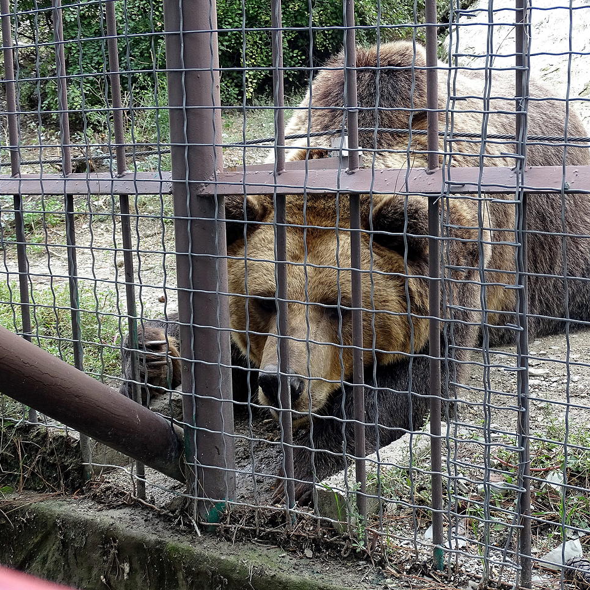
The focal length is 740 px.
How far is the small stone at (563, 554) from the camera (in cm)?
217.6
